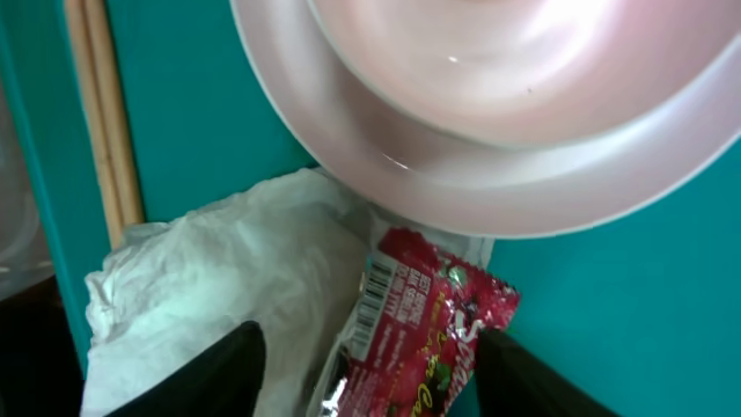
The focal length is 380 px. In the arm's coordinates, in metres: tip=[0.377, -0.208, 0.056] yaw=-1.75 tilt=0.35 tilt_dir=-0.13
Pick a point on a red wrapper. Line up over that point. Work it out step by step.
Red wrapper: at (433, 299)
Going straight down, the gripper lands at: (370, 308)
Error right in the picture ≈ 0.021 m
Error up in the picture ≈ 0.002 m
Picture right, in the arm's axes = (cos(yaw), sin(yaw)) = (cos(-1.75), sin(-1.75)) = (-0.178, -0.984)
Picture up, in the arm's axes = (-sin(yaw), cos(yaw)) = (0.984, -0.178)
Move = error right · picture right + error up · picture up = 0.021 · (-0.178, -0.984) + 0.002 · (0.984, -0.178) = (-0.002, -0.021) m
Target = tip + move = (0.377, -0.208) + (-0.002, -0.021) = (0.375, -0.229) m
Length of the move = √((-0.002)² + (-0.021)²) = 0.021 m
Lined up before moving (within 0.02 m)? 0.021 ≥ 0.02, so no
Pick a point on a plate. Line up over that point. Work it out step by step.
Plate: at (471, 189)
Going straight down, the gripper lands at: (370, 308)
Error right in the picture ≈ 0.036 m
Error up in the picture ≈ 0.037 m
Picture right, in the arm's axes = (cos(yaw), sin(yaw)) = (cos(-1.75), sin(-1.75)) = (-0.178, -0.984)
Picture up, in the arm's axes = (-sin(yaw), cos(yaw)) = (0.984, -0.178)
Move = error right · picture right + error up · picture up = 0.036 · (-0.178, -0.984) + 0.037 · (0.984, -0.178) = (0.030, -0.042) m
Target = tip + move = (0.377, -0.208) + (0.030, -0.042) = (0.407, -0.250) m
Length of the move = √(0.030² + (-0.042)²) = 0.052 m
Lined up before moving (within 0.02 m)? 0.052 ≥ 0.02, so no
